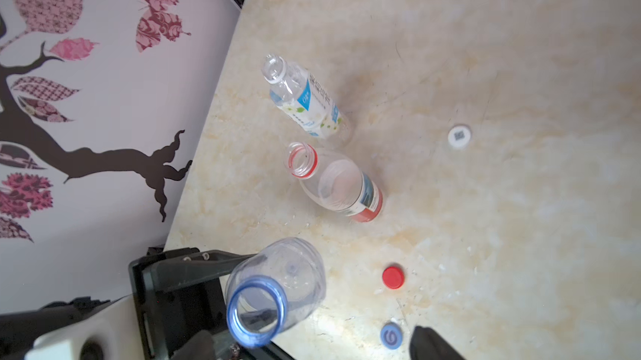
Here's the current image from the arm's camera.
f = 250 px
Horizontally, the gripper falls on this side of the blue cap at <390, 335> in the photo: left
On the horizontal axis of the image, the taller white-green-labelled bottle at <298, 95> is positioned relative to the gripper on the left.
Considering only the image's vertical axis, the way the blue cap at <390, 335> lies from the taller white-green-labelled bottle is down.
